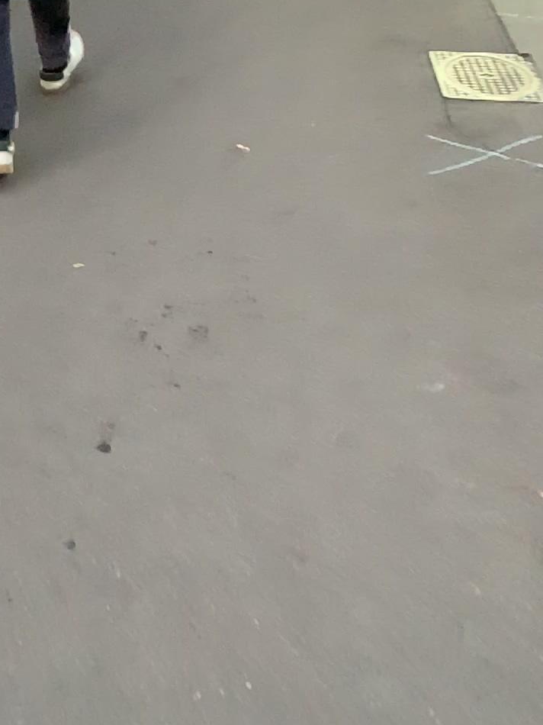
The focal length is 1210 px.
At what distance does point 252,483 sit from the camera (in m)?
2.23

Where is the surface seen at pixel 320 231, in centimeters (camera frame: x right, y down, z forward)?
(13, -34, 318)

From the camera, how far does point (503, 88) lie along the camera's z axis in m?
4.23

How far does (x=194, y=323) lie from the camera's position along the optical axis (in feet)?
8.94

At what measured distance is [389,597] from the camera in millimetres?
1990

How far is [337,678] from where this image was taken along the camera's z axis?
6.02 ft

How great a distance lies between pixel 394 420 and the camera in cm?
244

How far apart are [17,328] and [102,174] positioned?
911mm

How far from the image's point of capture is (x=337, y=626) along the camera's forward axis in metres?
1.93

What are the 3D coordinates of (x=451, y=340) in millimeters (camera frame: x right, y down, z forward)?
(398, -50, 2728)

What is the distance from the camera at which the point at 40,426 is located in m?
2.35

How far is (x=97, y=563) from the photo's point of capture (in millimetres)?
2021

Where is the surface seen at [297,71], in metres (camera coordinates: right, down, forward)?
(0.09, -1.05, 4.33)
